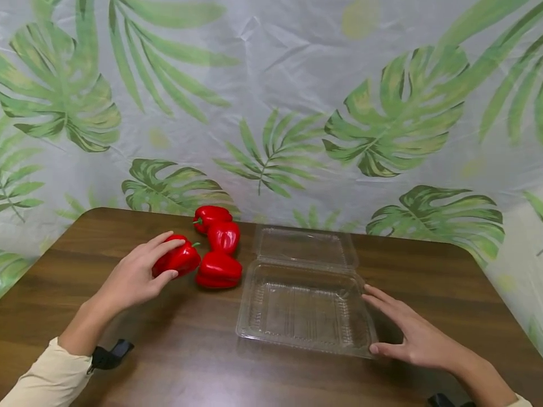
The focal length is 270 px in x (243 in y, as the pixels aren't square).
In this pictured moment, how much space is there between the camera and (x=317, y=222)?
2.390 ft

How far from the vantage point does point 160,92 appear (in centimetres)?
48.4

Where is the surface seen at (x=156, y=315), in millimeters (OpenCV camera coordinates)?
(-211, 230, 485)

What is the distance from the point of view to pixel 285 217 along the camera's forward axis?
0.720 meters

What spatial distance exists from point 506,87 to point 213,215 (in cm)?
58.2

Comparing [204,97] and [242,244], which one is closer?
[204,97]

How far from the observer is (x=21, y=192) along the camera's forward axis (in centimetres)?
50.3

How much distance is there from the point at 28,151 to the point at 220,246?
1.431 feet

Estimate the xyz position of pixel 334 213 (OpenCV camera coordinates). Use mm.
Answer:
(152, 28, 687)

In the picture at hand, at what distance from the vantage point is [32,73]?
461 mm

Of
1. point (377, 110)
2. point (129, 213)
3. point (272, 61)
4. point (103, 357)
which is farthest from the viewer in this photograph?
point (129, 213)

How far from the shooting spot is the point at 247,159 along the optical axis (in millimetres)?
578

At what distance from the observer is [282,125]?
0.521m

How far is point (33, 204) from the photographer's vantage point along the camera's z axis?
0.523 m

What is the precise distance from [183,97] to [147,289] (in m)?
0.368

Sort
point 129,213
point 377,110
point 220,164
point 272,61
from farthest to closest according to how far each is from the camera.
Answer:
point 129,213
point 220,164
point 377,110
point 272,61

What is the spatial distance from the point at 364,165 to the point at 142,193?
20.75 inches

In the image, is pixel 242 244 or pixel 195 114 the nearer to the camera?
pixel 195 114

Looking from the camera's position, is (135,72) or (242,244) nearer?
(135,72)

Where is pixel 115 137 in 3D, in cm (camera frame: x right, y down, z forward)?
(-33.4, -15.8, 56.0)

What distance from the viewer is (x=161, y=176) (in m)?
0.626

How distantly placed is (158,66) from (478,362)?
675 millimetres

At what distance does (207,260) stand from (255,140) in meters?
0.279
